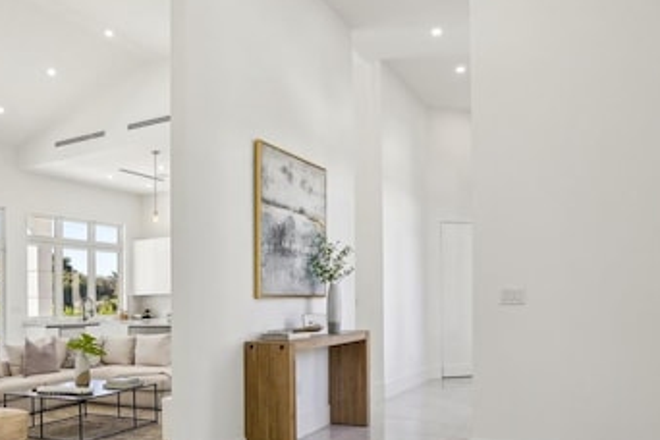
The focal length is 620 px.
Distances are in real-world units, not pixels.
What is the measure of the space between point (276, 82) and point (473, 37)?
154 cm

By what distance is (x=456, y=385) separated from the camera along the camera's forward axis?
8.39m

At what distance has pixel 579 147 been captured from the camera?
167 inches

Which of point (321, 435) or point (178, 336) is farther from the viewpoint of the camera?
point (321, 435)

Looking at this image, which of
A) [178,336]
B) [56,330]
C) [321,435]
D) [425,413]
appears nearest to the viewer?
[178,336]

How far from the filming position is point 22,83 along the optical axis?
27.4 ft

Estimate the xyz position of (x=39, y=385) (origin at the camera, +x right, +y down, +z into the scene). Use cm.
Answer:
(-309, 175, 620)

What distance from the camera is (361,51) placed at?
736 centimetres

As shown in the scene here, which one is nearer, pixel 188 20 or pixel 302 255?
pixel 188 20

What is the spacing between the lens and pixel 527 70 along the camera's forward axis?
4469mm

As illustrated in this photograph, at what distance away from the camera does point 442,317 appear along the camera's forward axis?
925cm

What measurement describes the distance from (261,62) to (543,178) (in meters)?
2.26

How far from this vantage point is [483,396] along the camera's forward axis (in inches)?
170

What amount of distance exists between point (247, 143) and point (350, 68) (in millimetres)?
2329

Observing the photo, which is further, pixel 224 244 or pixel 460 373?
pixel 460 373

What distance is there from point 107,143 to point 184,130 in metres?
5.38

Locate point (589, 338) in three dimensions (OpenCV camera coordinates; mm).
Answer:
(1667, 782, 4085)

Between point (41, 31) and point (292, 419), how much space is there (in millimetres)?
5928

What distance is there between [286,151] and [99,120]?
492 centimetres

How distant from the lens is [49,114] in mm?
9160

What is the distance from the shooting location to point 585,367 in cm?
408

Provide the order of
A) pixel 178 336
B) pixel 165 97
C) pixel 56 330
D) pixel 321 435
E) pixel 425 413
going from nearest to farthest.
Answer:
pixel 178 336, pixel 321 435, pixel 425 413, pixel 165 97, pixel 56 330

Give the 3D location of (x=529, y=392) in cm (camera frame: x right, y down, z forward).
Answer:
(135, 118, 421)
